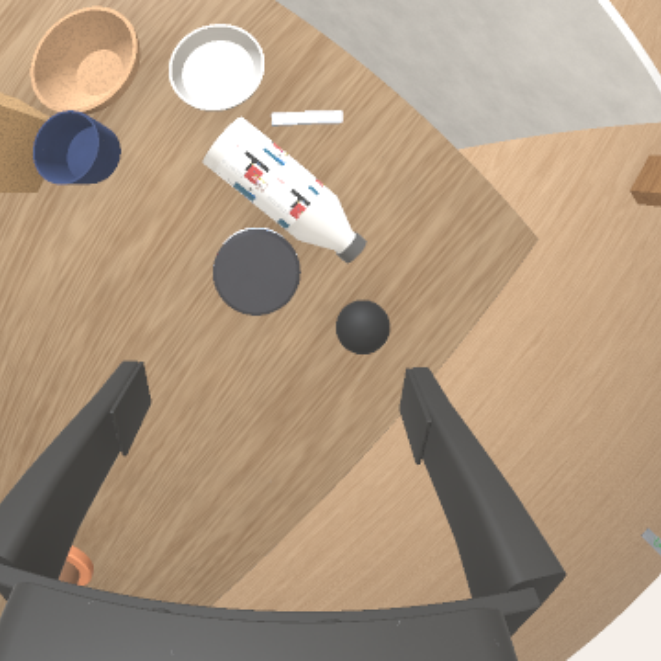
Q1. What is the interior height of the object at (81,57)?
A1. about 0.051 metres

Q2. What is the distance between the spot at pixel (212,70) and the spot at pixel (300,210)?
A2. about 0.175 metres

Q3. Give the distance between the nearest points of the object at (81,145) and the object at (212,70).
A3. about 0.073 metres

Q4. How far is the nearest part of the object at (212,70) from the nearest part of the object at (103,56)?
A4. about 0.029 metres

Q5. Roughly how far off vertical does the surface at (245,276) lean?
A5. about 90°

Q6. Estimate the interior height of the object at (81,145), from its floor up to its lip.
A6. about 0.069 metres

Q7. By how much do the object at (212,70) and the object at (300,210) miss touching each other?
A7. about 0.014 metres

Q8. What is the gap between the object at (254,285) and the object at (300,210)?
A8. about 0.007 metres

